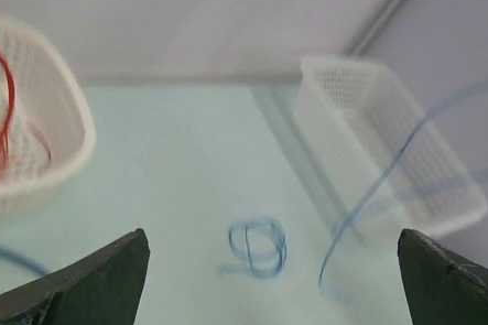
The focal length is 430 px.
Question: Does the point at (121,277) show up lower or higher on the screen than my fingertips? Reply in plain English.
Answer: In the picture, the point at (121,277) appears lower than the fingertips.

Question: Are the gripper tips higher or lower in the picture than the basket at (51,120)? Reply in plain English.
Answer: In the picture, the gripper tips appear lower than the basket at (51,120).

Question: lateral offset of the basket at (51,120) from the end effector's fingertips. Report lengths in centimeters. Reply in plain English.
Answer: The lateral offset of the basket at (51,120) from the gripper fingertips is 26.1 cm left.

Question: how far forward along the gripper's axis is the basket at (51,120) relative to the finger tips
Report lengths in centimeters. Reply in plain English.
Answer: In the pointing direction, the distance still to close between the jaws and the basket at (51,120) is 30.0 cm.

